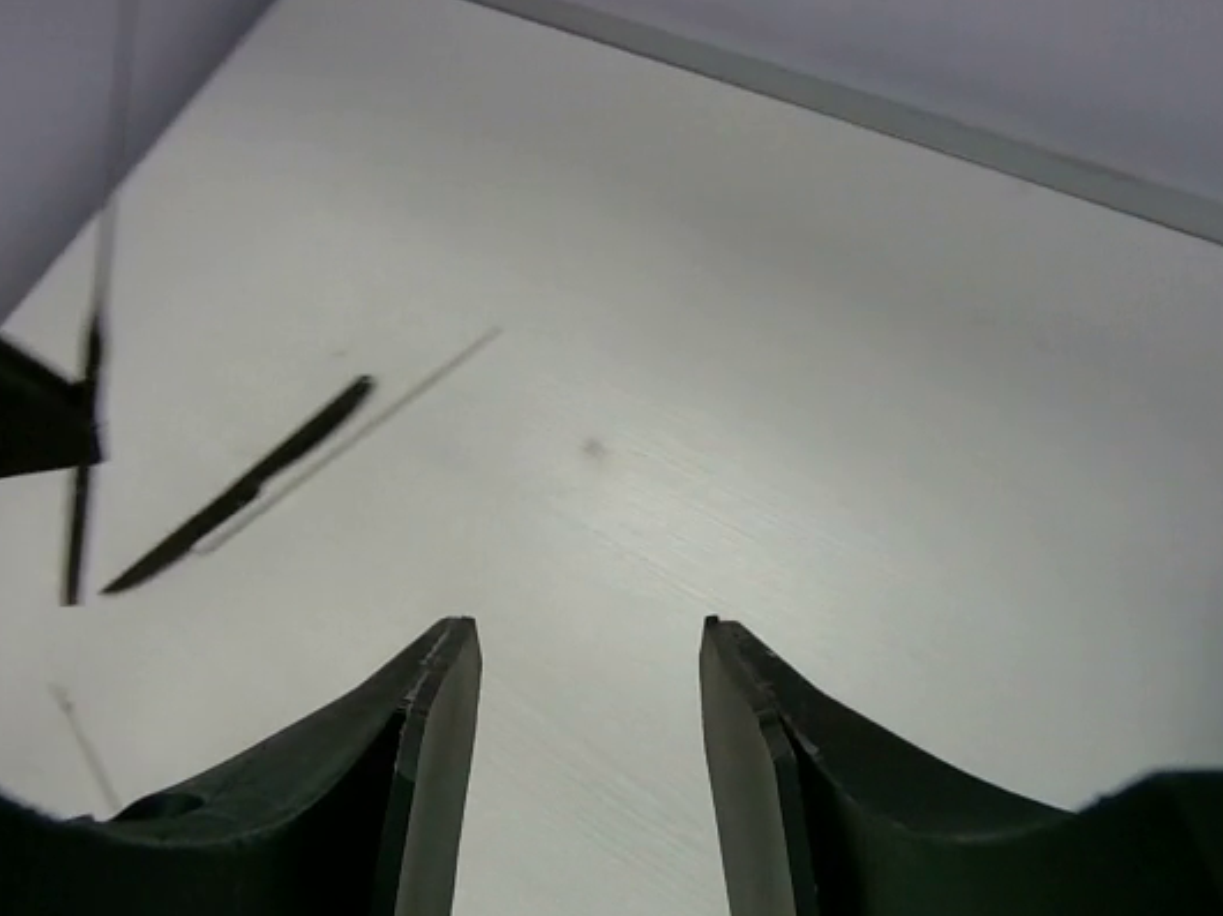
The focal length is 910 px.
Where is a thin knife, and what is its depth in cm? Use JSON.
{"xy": [241, 492], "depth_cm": 57.1}
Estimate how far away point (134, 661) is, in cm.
54.7
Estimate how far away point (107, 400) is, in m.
0.635
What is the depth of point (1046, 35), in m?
0.456
